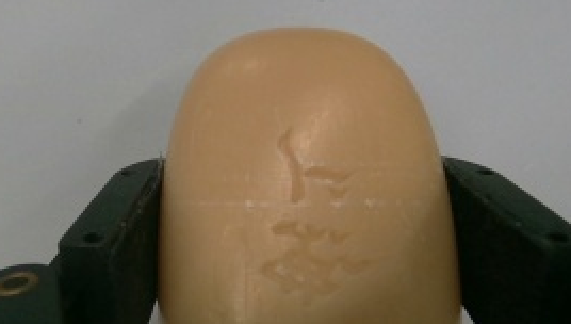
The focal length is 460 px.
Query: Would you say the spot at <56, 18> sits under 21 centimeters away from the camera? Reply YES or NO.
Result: YES
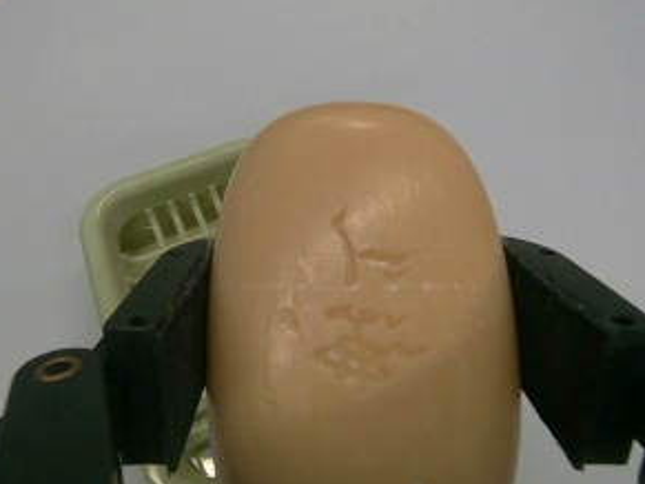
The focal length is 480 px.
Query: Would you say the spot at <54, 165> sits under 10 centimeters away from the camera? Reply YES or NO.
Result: NO
